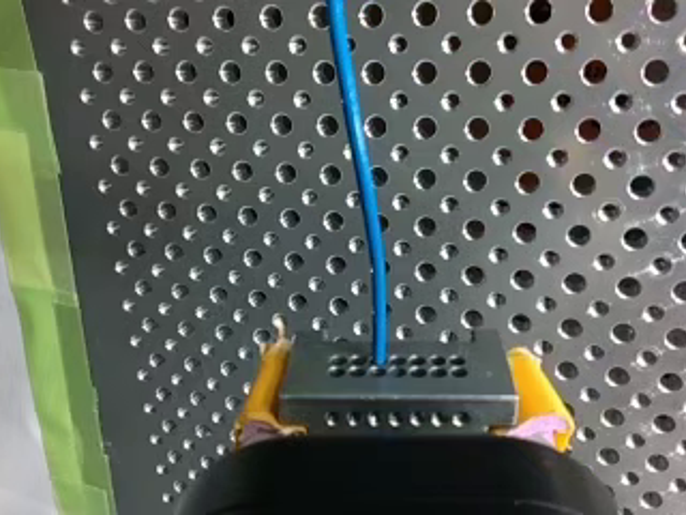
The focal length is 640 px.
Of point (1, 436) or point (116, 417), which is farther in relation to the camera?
point (1, 436)

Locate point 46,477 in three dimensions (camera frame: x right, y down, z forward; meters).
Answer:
(-0.179, 0.133, 0.402)

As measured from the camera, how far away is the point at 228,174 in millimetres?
286

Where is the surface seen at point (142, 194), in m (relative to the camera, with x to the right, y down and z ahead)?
(-0.091, -0.029, 0.304)

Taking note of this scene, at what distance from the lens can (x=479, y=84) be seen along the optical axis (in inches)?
9.42

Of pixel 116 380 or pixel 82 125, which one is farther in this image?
pixel 116 380

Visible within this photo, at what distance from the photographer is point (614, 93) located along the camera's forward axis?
0.224 m

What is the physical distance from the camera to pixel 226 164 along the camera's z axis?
284mm

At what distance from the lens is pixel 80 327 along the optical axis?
1.135ft

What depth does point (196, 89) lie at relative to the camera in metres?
0.276

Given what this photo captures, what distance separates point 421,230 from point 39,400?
0.249 metres

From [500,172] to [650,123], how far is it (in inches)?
2.18

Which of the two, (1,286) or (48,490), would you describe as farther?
(48,490)

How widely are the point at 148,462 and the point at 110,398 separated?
0.043m

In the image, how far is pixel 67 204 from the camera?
1.048 feet

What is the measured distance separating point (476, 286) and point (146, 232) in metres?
0.156

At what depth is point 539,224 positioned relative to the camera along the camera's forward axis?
0.249m
